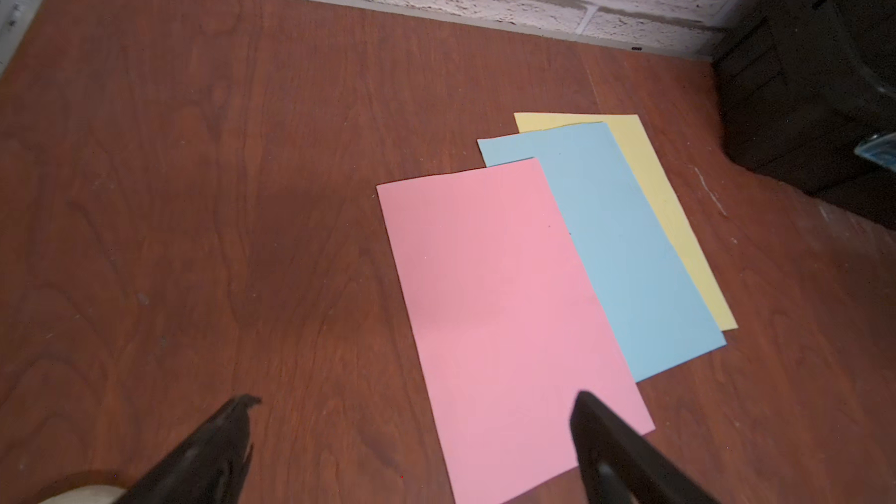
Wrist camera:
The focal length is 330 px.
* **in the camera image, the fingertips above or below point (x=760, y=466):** above
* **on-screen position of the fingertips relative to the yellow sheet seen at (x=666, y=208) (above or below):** below
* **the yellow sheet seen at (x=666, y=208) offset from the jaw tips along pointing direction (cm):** 22.2
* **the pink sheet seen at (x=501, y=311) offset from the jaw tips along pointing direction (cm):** 12.8
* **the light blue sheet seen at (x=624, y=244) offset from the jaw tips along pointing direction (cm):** 18.6
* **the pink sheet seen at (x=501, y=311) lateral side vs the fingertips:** right
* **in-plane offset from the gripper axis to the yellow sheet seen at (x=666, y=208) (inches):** 9.4 right and 1.9 down
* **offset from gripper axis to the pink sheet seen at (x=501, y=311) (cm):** 6.5 right and 8.3 down
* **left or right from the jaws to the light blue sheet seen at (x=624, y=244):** right
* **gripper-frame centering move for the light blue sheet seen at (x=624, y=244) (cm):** 18.3 right and 6.4 down
